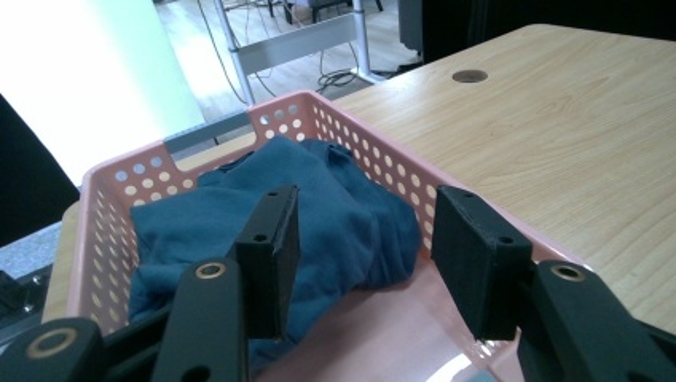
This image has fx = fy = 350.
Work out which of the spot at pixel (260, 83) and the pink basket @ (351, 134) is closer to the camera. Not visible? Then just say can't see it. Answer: The pink basket @ (351, 134).
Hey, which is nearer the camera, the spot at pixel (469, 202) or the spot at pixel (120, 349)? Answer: The spot at pixel (120, 349).
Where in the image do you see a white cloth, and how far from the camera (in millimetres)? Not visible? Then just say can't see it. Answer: can't see it
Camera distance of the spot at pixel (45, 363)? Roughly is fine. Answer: ~46 mm.
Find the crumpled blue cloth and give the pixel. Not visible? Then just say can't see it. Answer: (319, 215)
